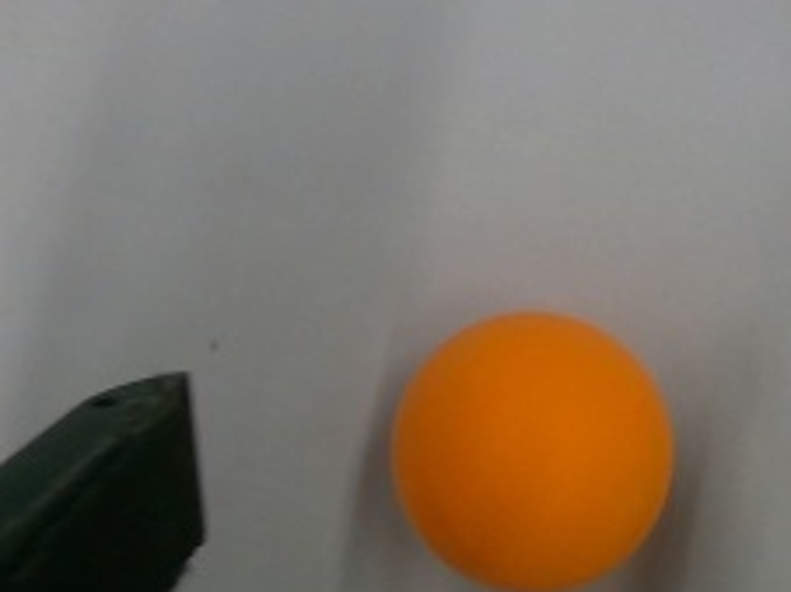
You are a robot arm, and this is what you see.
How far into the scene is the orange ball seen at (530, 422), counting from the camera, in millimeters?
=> Roughly 99 mm from the viewpoint.
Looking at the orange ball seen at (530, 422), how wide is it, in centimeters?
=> I'd put it at 3.9 cm.
